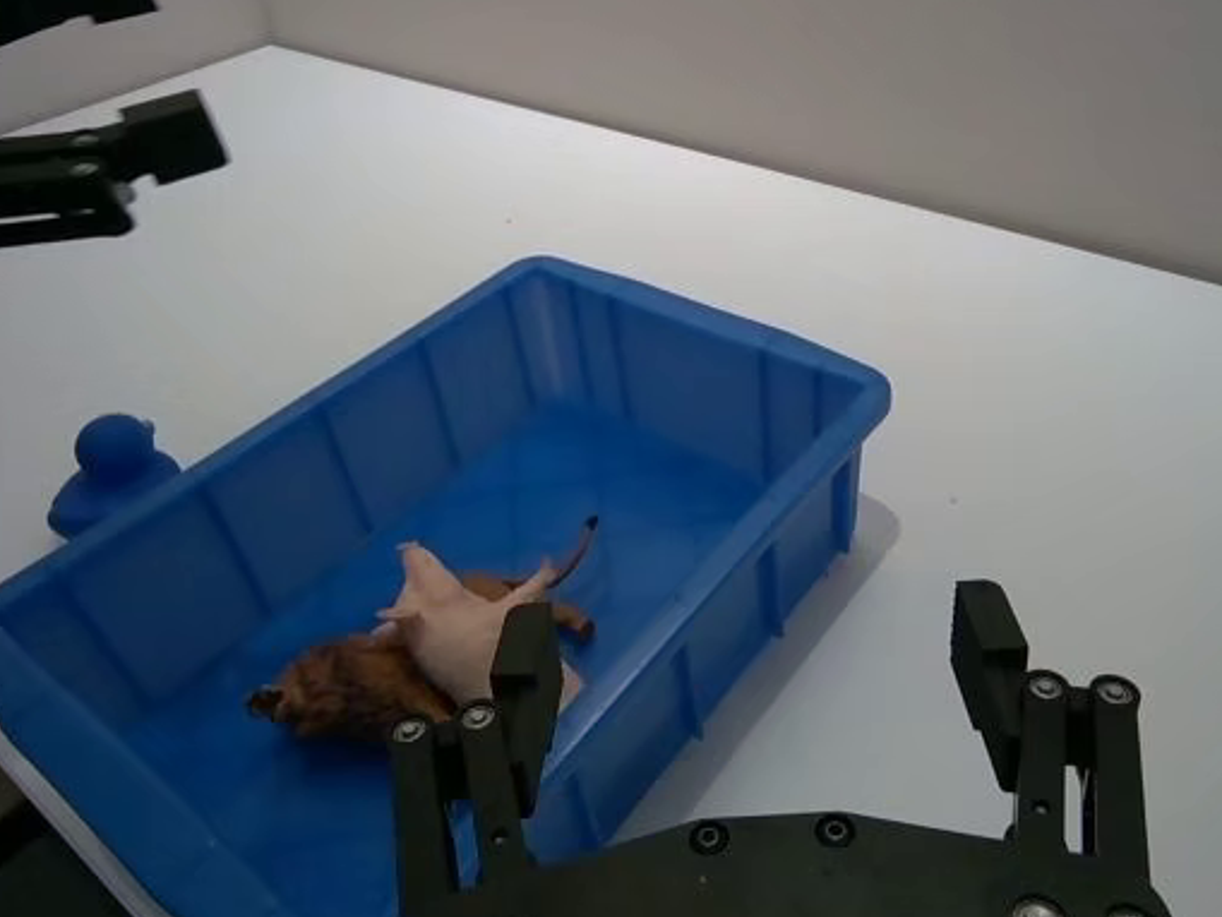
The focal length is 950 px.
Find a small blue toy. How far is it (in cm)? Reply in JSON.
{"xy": [121, 462], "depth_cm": 37.6}
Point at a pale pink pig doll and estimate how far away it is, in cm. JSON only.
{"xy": [452, 627], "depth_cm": 27.8}
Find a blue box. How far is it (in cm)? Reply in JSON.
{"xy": [574, 390], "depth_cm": 43.0}
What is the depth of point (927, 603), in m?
0.34
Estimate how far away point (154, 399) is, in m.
0.46
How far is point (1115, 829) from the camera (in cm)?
12.9
